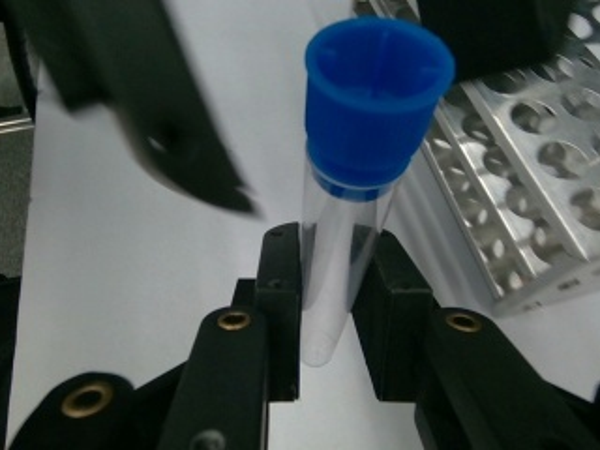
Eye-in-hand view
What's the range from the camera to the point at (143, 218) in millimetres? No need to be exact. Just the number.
239
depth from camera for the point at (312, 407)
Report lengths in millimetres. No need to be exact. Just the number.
191
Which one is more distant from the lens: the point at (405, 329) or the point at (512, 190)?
point at (512, 190)
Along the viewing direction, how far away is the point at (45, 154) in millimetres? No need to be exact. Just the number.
261
